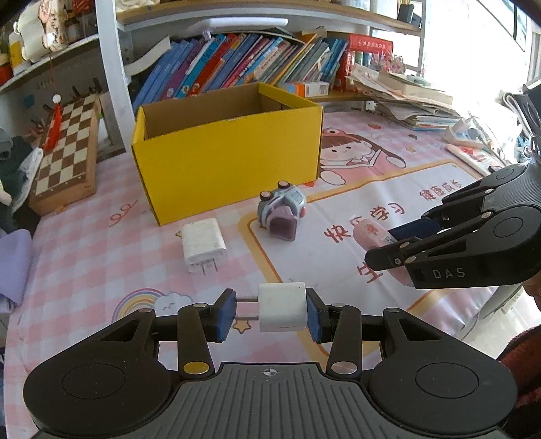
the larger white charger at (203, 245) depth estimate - 24.9 cm.
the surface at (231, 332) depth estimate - 20.9 cm.
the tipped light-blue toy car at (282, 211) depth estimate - 27.2 cm.
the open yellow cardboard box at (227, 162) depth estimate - 29.2 cm.
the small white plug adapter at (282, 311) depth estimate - 13.0 cm.
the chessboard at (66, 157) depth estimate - 34.7 cm.
